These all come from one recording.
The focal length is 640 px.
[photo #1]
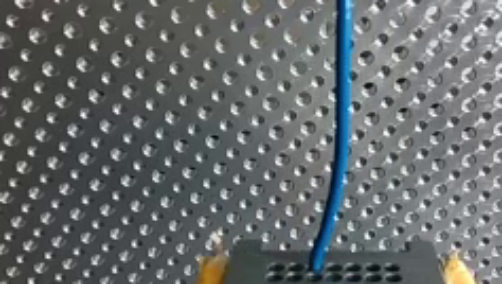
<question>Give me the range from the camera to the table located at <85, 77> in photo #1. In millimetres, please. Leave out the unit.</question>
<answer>389</answer>
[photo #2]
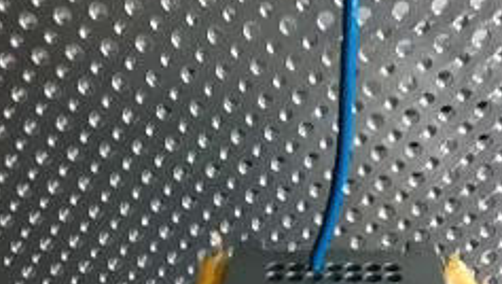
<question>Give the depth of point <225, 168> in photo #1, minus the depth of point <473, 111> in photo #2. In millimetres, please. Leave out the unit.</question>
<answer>67</answer>
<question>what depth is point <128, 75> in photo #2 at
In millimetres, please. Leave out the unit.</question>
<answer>372</answer>
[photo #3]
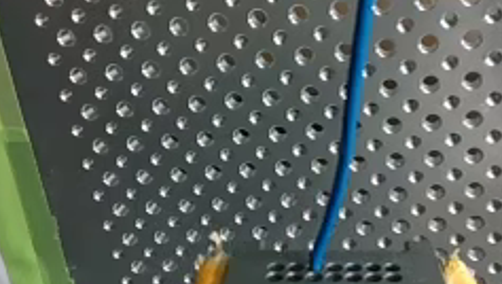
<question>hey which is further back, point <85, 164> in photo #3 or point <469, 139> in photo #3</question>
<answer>point <85, 164> in photo #3</answer>
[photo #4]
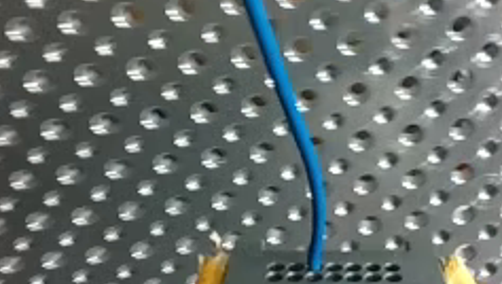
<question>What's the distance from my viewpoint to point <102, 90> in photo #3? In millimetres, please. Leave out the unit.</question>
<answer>353</answer>
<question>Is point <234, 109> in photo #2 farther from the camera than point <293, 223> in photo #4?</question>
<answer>Yes.</answer>
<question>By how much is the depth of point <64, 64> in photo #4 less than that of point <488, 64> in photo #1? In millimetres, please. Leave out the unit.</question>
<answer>116</answer>
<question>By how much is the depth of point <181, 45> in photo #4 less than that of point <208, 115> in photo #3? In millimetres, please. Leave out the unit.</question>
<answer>96</answer>
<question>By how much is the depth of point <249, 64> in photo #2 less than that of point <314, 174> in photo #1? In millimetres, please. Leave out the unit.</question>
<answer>56</answer>
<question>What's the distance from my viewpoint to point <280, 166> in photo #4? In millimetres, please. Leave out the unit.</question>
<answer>262</answer>
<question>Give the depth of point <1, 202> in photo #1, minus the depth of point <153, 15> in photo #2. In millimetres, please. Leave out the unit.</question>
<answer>80</answer>
